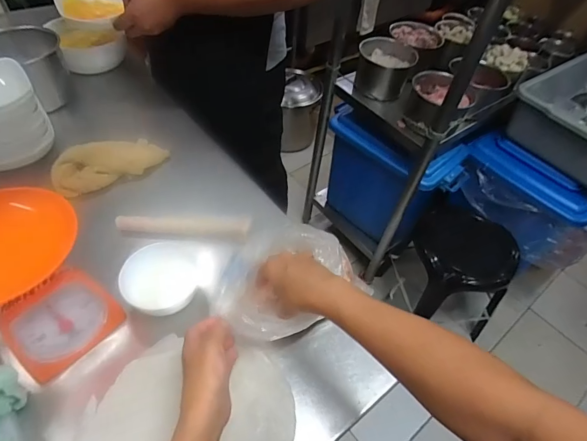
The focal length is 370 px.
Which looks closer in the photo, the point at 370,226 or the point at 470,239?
the point at 470,239

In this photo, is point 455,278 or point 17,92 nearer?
point 17,92

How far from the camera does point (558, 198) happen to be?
1.10 m

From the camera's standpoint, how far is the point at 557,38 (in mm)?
1313

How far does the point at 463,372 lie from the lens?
11.47 inches

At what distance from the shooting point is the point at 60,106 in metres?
0.83

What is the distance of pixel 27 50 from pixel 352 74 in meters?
0.83

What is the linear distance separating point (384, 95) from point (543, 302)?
113.6cm

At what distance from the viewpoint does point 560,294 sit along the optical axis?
1.53 m

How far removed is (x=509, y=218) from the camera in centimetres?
122.9

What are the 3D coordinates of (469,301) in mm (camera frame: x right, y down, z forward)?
(698, 319, 1473)

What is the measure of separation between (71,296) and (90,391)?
116mm

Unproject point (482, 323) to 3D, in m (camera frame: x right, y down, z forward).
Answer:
(0.659, 0.358, 1.295)

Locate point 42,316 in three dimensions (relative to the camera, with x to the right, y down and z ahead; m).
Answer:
(-0.287, 0.109, 0.425)

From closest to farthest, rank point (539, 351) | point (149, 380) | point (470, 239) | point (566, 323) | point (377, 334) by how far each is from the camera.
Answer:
point (377, 334), point (149, 380), point (470, 239), point (539, 351), point (566, 323)

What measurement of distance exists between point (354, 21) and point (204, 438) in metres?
2.34

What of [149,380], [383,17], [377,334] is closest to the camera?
[377,334]

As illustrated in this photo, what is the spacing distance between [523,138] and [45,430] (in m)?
1.37

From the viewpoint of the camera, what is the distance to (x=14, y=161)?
0.66 m

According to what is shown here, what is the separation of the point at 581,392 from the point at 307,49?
1.97 m

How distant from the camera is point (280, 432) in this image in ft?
1.45

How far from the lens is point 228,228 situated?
2.025 ft

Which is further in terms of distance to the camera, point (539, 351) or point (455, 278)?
point (539, 351)
